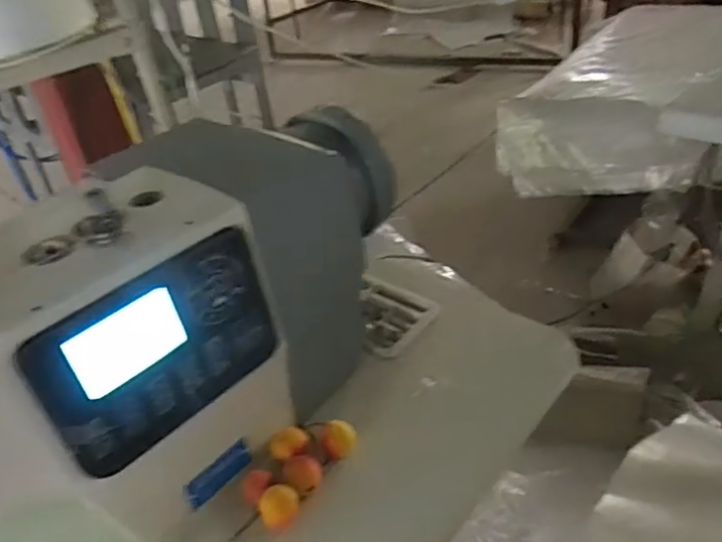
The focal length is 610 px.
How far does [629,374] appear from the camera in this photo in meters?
1.060

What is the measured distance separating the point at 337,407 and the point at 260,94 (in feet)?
4.951

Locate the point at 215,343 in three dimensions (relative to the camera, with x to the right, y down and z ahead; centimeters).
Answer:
(-9.2, 4.6, 38.7)

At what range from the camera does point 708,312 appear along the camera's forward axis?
1211 mm

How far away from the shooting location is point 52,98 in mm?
955

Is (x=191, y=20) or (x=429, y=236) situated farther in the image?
(x=429, y=236)

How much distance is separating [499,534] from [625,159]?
3.075 ft

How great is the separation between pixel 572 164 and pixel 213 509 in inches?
51.26

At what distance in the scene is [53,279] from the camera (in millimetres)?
329

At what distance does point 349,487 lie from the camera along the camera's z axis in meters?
0.471

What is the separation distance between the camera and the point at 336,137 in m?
0.484

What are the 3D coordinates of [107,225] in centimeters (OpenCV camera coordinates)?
(-14.5, -2.6, 34.7)

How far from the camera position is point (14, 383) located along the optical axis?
0.307m

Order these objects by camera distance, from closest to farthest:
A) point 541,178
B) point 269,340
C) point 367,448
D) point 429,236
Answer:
1. point 269,340
2. point 367,448
3. point 541,178
4. point 429,236

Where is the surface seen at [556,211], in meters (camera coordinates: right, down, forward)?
(0.549, -0.166, 1.744)

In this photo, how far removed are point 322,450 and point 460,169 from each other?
161.3 cm

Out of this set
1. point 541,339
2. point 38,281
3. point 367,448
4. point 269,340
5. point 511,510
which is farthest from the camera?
point 511,510

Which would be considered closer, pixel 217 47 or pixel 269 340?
pixel 269 340

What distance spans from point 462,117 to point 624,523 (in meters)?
1.674

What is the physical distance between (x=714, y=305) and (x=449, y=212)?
3.085 feet

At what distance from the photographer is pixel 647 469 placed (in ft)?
2.614

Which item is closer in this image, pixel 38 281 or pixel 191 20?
pixel 38 281

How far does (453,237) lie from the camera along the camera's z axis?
2.011m
